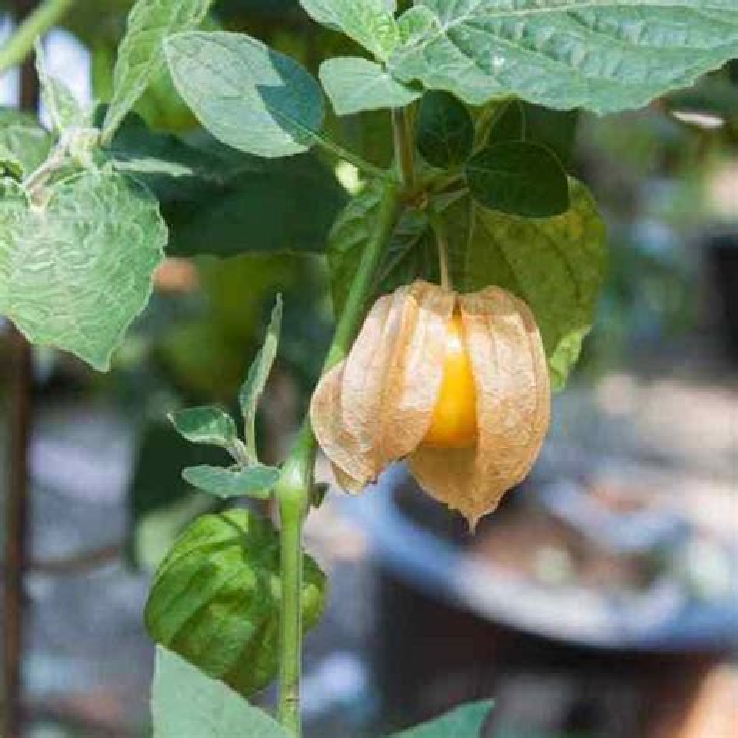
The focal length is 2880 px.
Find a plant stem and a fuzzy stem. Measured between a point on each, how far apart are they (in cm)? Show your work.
Plant stem: at (302, 469), depth ≈ 47.0 cm
Fuzzy stem: at (441, 248), depth ≈ 49.4 cm
Offset in the image plane ≈ 4.4 cm
Depth offset = 49.4 − 47.0 = 2.4 cm
Total distance = √(offset in the image plane² + depth offset²) = √(4.4² + 2.4²) = 5.0 cm
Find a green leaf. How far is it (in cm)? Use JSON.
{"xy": [545, 270], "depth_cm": 52.7}
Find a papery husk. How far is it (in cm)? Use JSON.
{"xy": [497, 408], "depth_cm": 47.3}
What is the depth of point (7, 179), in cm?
49.5
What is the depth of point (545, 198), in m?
0.488
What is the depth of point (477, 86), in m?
0.447
